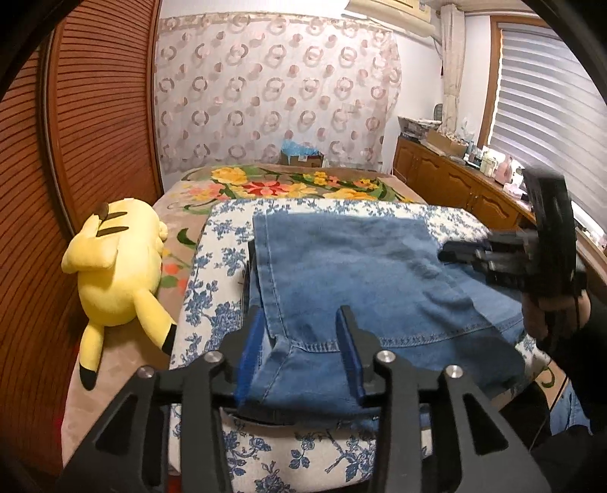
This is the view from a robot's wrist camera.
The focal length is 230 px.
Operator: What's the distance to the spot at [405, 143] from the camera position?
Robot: 2010 mm or so.
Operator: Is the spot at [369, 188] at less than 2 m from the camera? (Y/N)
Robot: Y
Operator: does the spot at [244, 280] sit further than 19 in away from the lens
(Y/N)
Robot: N
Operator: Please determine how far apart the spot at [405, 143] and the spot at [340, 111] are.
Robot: Close to 738 mm.
